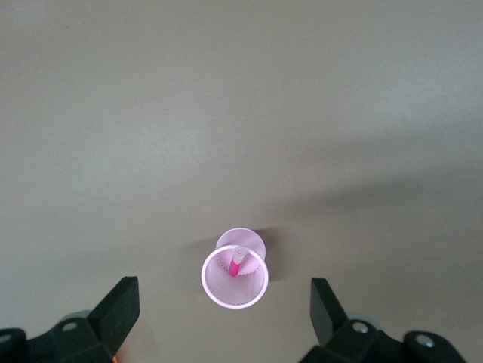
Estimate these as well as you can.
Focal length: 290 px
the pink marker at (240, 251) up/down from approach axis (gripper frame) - Down by 1.8 inches.
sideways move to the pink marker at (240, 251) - Right by 0.2 inches.
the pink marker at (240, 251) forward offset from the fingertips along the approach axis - 8.6 inches.
